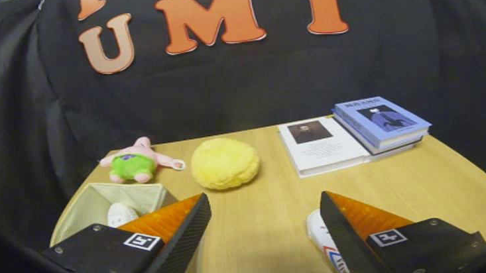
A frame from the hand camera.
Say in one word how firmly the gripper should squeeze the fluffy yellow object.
Gently
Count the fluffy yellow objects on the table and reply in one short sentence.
There is one fluffy yellow object on the table.
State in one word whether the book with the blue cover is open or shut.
Shut
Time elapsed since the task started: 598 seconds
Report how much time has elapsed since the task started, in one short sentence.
598 seconds have elapsed since the task started.
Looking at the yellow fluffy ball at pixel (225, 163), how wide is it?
Looks like 0.158 metres.
